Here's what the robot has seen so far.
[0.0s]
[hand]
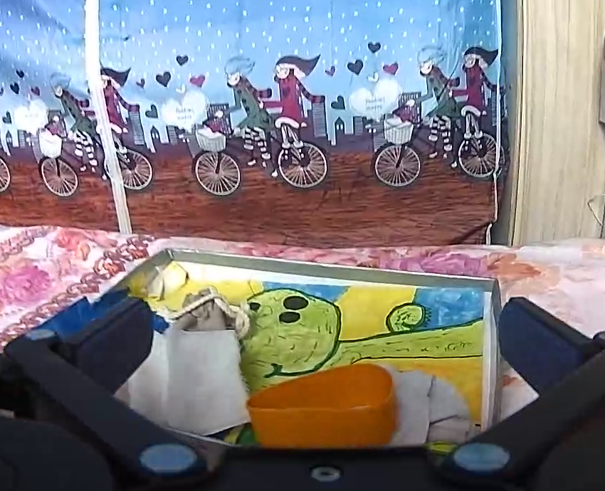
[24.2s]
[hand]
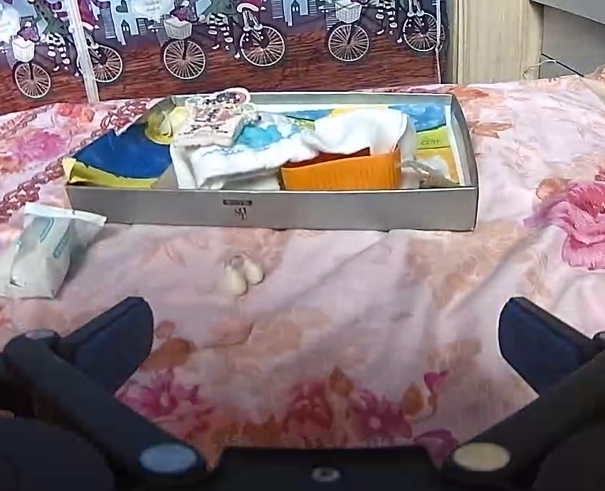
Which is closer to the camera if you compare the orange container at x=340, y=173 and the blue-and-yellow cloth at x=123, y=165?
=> orange container
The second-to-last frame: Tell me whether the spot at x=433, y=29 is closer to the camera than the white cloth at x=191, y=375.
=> No.
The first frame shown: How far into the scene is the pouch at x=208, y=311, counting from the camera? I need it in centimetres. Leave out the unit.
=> 43.5
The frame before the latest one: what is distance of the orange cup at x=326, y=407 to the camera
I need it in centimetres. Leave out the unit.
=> 29.6
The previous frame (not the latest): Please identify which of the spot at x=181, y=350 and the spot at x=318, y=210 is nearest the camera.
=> spot at x=181, y=350
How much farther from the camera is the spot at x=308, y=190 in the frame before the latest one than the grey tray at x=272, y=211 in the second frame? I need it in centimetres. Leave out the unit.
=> 66.9
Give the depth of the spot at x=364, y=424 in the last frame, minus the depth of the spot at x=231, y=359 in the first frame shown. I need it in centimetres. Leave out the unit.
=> -11.2
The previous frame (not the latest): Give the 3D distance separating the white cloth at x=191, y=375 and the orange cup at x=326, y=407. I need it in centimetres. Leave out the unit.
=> 10.4
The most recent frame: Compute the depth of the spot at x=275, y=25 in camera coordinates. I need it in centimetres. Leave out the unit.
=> 106.3
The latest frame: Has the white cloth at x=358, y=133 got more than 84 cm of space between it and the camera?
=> No.
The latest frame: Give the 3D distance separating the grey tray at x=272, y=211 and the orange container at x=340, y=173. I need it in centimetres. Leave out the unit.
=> 6.0
